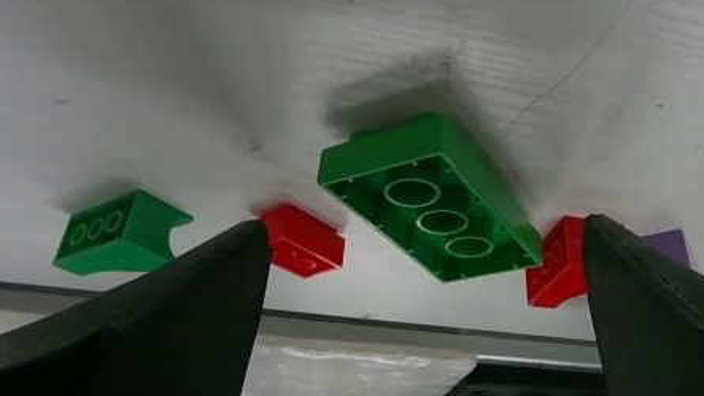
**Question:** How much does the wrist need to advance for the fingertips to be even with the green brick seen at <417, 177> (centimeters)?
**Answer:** Still 0.5 cm.

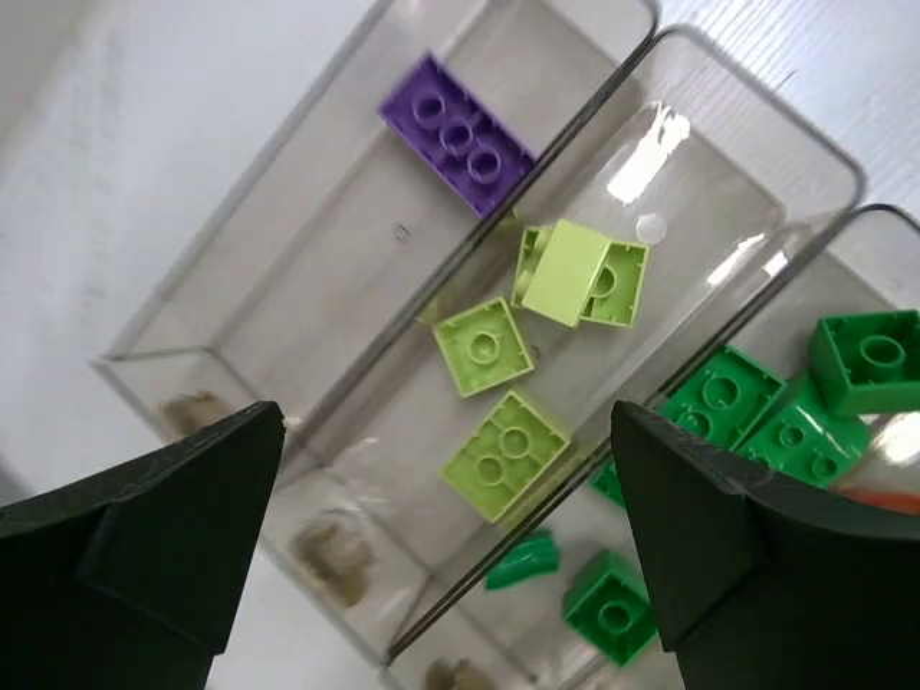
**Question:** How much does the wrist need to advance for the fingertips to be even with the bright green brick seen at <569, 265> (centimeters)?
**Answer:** Still 5.6 cm.

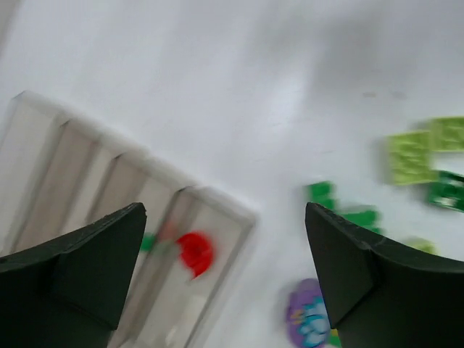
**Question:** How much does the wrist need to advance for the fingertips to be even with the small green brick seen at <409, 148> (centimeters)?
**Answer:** Still 10.0 cm.

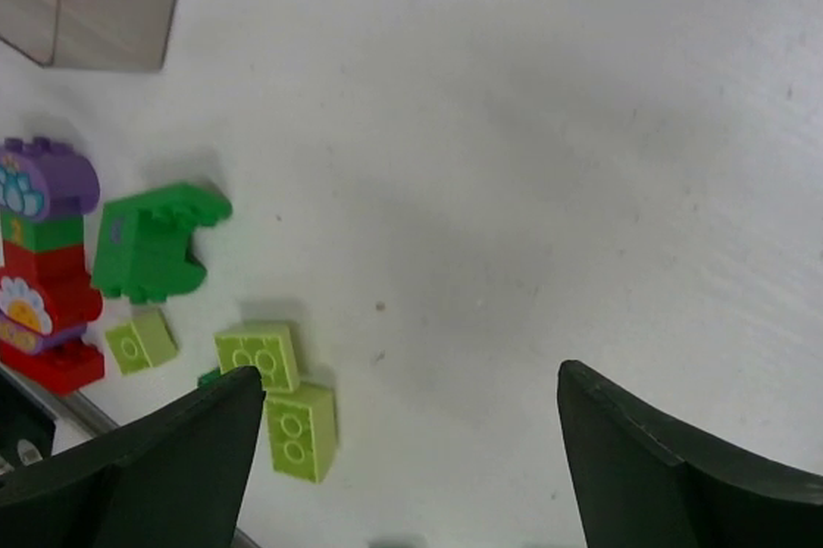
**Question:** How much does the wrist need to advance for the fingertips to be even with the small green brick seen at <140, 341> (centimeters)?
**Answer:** Still 11.8 cm.

